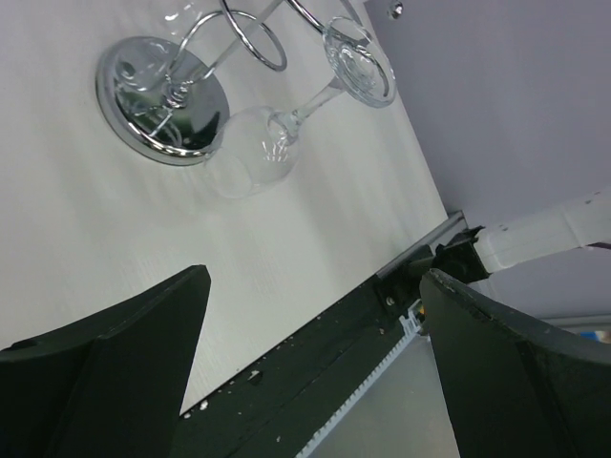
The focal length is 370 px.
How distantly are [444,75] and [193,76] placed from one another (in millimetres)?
582

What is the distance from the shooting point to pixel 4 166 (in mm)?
305

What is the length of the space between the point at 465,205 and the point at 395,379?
1.539 ft

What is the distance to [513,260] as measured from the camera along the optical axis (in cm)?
50.0

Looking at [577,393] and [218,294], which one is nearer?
[577,393]

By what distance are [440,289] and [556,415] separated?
6.2 cm

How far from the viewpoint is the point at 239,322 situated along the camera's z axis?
41.7 cm

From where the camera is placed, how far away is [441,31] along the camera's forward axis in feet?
2.54

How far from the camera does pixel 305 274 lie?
0.50 metres

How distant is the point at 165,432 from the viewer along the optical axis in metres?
0.11

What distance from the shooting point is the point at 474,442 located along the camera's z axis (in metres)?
0.10

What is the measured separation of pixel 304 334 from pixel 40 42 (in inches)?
16.28

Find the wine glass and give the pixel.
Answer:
(253, 153)

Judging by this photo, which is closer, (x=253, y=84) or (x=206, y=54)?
(x=206, y=54)

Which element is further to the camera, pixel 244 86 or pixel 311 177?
pixel 311 177

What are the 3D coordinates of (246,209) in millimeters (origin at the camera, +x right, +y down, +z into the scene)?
(-79, -25, 462)

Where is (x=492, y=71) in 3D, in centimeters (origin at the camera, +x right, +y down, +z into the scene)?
(36.3, -31.7, 73.8)

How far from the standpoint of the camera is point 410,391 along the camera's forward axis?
58.5 cm
